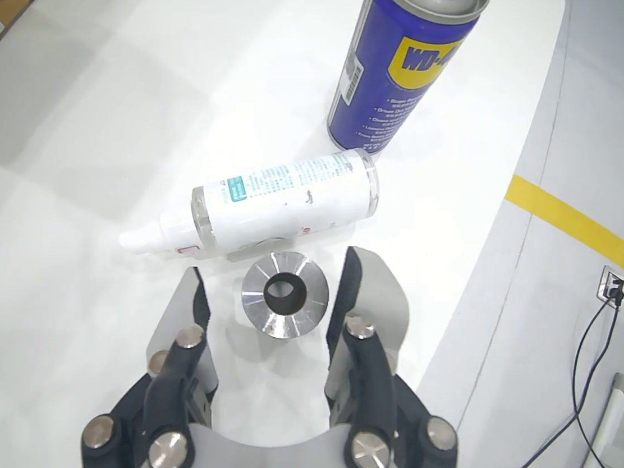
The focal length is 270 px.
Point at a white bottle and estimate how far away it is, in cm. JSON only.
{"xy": [278, 201], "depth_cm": 12.9}
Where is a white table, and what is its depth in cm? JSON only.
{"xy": [70, 156], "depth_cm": 17.2}
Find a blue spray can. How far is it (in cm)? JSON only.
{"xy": [408, 60], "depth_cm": 10.0}
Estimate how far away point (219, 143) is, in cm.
17.6
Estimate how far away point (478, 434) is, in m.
0.702
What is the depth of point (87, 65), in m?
0.182
